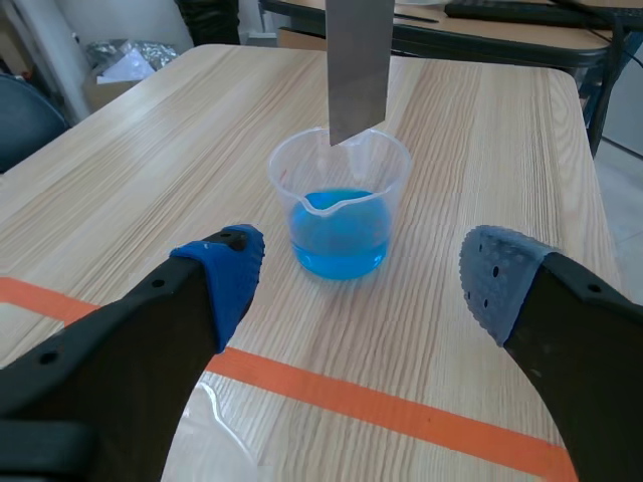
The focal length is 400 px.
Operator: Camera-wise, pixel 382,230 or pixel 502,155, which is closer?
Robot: Pixel 382,230
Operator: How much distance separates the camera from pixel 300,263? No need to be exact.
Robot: 0.31 metres
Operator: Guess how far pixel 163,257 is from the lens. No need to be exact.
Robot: 0.33 metres
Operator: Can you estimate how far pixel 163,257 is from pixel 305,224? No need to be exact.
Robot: 0.14 metres
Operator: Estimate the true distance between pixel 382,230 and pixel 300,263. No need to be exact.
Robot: 0.07 metres
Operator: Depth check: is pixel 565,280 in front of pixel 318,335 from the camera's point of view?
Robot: Yep
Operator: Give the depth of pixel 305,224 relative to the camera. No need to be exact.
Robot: 0.26 metres
